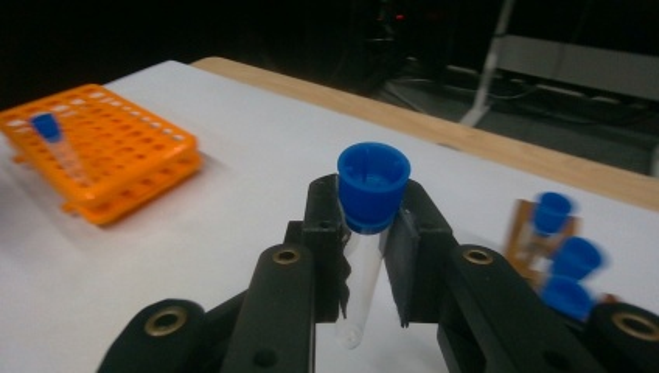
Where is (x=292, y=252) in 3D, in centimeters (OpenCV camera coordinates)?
(-0.8, 1.4, 7.2)

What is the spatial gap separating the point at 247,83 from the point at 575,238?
1.893 ft

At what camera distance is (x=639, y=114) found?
164.9 centimetres

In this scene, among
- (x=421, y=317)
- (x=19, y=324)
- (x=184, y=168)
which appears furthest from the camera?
(x=184, y=168)

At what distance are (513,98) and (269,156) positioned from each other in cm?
176.3

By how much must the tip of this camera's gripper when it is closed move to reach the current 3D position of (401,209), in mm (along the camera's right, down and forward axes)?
(9, -1, -28)

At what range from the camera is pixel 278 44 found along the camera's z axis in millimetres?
1625

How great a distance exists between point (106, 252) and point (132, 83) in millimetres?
392

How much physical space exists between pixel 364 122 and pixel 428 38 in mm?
1553

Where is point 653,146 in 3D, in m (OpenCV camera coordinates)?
(1.404, -0.170, 1.453)

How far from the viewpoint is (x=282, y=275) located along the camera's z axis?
6.5cm

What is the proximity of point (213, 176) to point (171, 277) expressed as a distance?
13.4cm

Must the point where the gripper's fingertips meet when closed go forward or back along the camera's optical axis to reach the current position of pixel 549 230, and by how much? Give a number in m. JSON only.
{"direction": "forward", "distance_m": 0.049}

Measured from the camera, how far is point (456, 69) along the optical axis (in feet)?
6.75

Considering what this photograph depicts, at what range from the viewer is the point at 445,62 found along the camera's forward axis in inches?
63.08

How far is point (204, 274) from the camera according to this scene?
0.28 metres

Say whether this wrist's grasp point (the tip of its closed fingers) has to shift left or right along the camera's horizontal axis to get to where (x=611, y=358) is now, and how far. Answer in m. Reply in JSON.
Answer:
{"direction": "right", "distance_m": 0.035}

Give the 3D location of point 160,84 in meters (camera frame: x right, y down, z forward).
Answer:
(-0.287, -0.173, 0.575)

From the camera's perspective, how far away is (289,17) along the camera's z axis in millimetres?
1544

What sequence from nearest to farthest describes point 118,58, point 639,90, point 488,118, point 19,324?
point 19,324 < point 118,58 < point 639,90 < point 488,118

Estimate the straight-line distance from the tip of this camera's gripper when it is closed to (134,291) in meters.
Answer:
0.24

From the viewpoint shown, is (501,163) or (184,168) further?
(501,163)

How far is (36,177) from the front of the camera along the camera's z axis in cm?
38.6

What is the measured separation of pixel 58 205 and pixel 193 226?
0.512 ft

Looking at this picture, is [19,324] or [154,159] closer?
[19,324]

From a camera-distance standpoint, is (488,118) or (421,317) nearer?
(421,317)

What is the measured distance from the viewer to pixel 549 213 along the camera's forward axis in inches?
6.20
